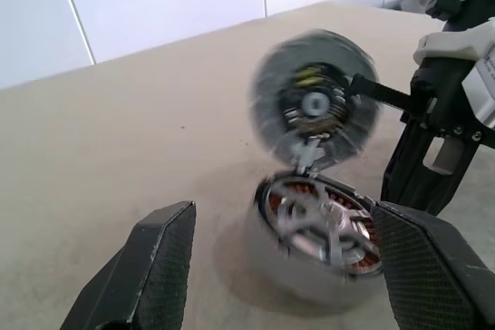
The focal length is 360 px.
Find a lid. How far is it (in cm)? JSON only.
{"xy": [309, 122], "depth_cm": 20.7}
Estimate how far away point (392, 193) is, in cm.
21.6
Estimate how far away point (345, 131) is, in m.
0.214
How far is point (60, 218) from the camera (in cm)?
26.8
